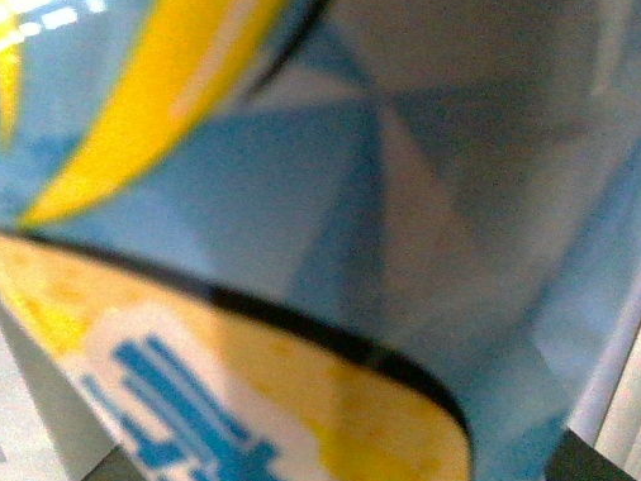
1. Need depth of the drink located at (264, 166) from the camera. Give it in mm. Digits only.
66
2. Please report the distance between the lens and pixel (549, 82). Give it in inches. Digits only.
2.9
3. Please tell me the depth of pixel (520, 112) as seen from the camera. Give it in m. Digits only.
0.073
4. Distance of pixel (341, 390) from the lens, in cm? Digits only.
7.6
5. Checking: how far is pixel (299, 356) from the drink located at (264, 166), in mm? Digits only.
28
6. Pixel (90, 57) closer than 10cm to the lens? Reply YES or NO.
YES
